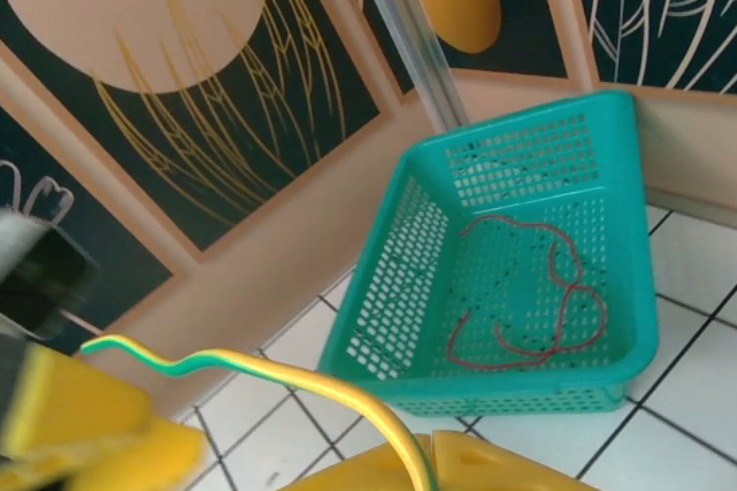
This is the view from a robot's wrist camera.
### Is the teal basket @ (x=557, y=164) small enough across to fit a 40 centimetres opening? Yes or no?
yes

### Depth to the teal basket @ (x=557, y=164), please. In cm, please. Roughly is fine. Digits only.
60

